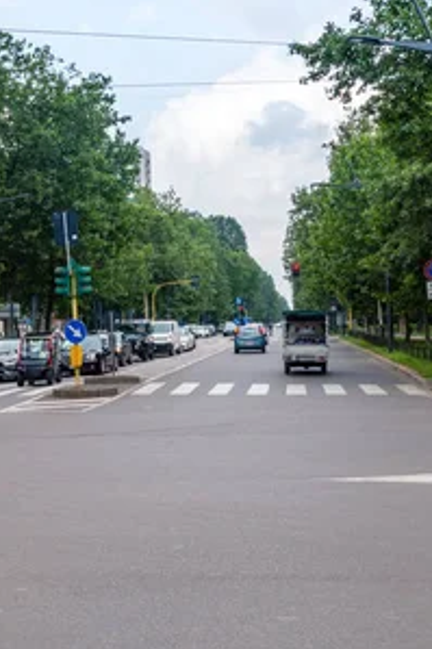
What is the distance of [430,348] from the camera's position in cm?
4978

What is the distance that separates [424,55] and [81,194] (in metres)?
27.2

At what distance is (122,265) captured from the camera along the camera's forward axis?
78.2 m

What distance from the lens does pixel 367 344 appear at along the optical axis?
7246 cm

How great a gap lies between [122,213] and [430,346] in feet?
61.6

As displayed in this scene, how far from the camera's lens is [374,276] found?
181 ft

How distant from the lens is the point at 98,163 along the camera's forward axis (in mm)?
58587

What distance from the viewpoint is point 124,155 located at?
6146cm

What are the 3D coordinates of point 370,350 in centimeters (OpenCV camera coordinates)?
(837, 141, 6209)

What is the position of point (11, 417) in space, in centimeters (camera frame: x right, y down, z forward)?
(-421, 192, 2308)

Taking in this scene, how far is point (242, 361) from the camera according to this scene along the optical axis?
169ft

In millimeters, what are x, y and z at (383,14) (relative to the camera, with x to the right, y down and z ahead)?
(4811, -8965, 32865)

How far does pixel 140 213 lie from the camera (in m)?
70.7

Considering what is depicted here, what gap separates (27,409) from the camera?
2570cm
